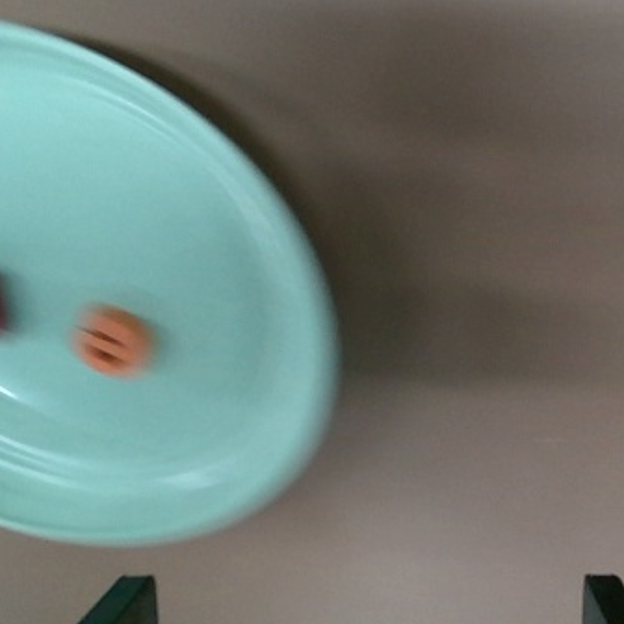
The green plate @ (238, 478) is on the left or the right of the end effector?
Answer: left
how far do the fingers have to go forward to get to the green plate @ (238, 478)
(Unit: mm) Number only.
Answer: 115
